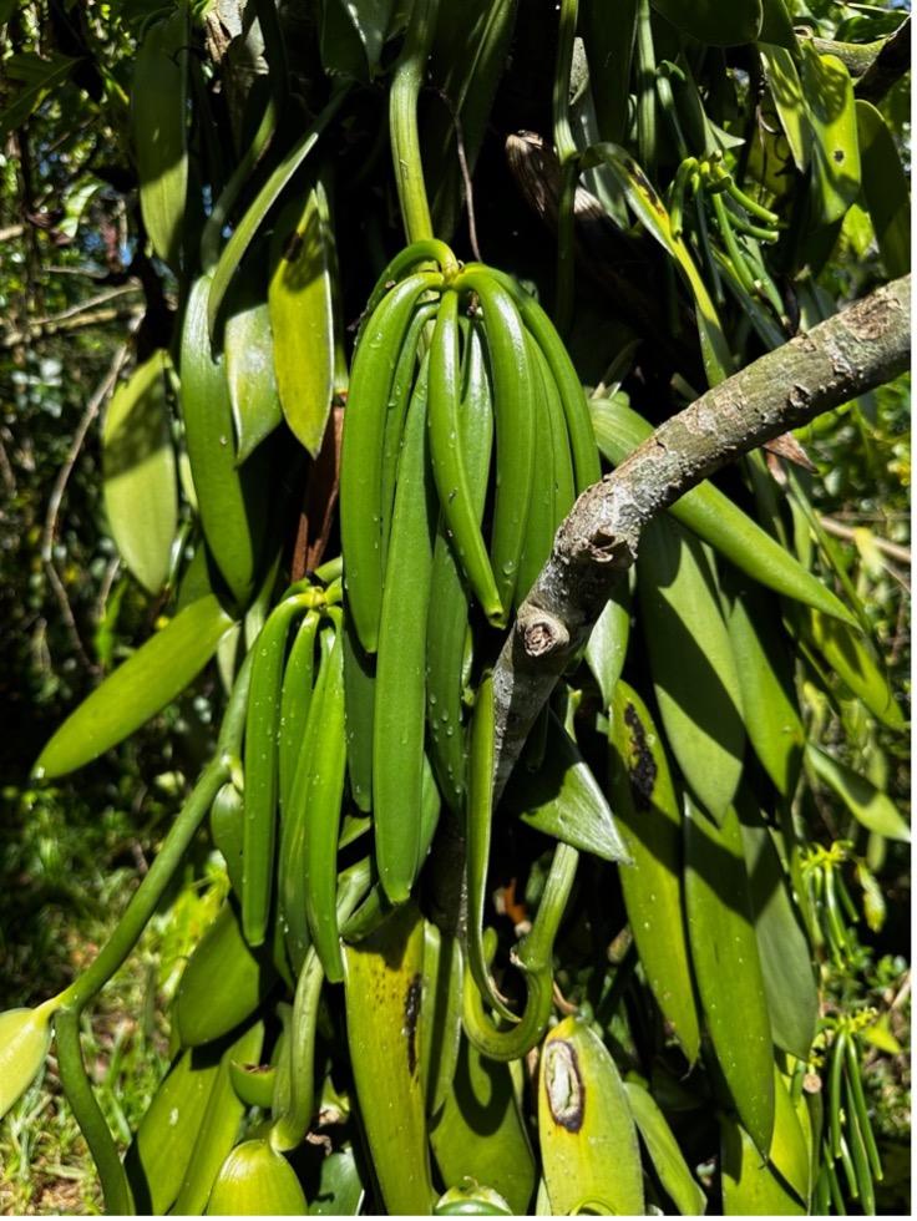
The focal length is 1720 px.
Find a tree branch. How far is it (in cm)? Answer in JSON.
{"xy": [669, 477], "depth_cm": 45.1}
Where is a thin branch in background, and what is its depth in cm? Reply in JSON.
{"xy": [61, 489], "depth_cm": 101.2}
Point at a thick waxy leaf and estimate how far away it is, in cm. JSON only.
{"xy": [653, 861], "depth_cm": 59.2}
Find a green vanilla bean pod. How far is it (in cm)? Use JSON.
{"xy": [403, 660], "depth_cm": 51.0}
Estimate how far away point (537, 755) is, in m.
0.547
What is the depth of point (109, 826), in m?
1.355
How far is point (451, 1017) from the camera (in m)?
0.561
